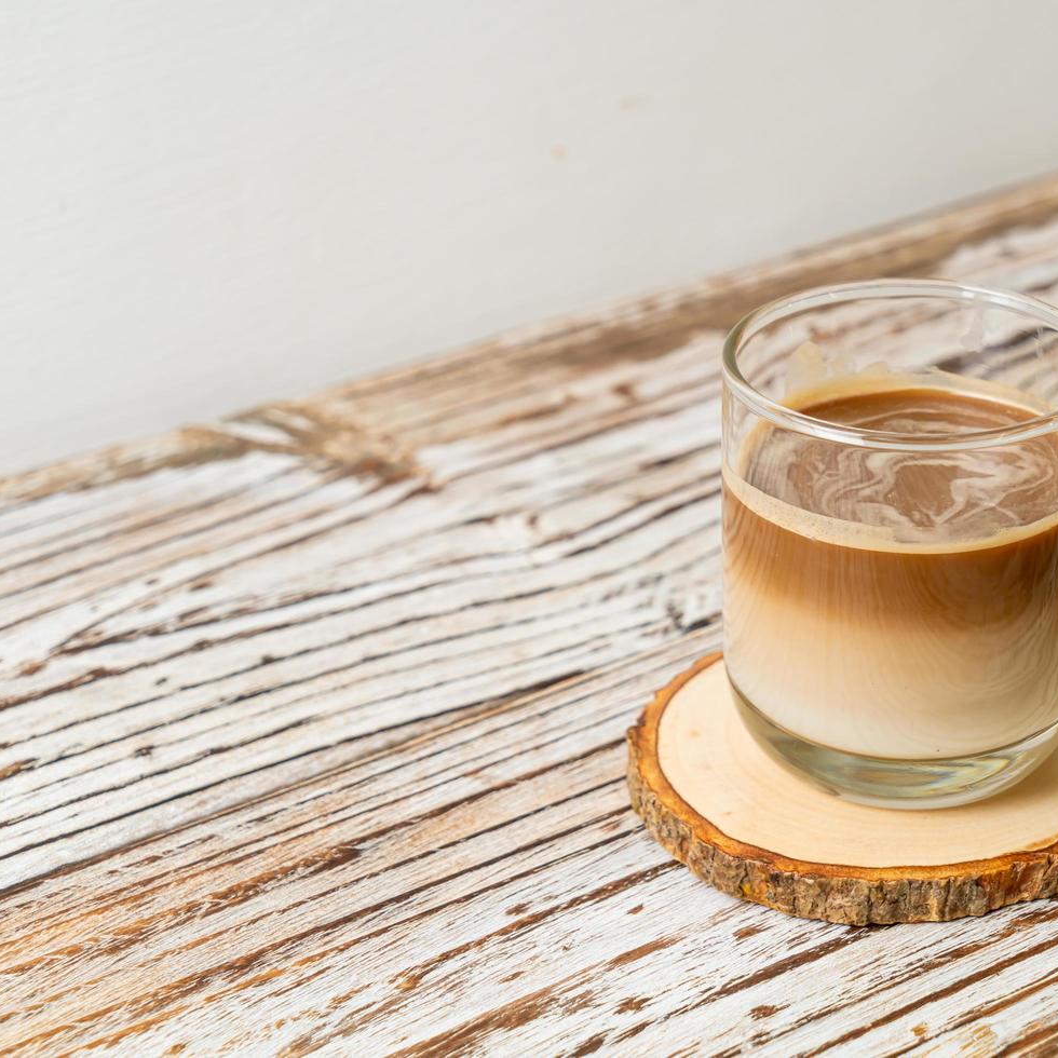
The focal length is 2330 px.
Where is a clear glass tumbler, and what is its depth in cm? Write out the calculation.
Location: (912, 534)
Endpoints: (908, 803), (912, 280)
Size in the image = sqrt((912 - 908)**2 + (803 - 280)**2) = 523 px
Physical size ~ 10.6 cm
Depth = focal length * physical size / size in the image = 2330 * 10.6 / 523 = 47.2 cm
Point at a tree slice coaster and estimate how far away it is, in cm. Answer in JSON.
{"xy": [884, 843], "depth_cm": 48.2}
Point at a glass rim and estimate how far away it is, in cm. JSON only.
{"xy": [912, 293], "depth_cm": 50.7}
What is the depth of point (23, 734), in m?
0.551
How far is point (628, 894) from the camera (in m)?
0.492
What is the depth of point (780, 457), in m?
0.476
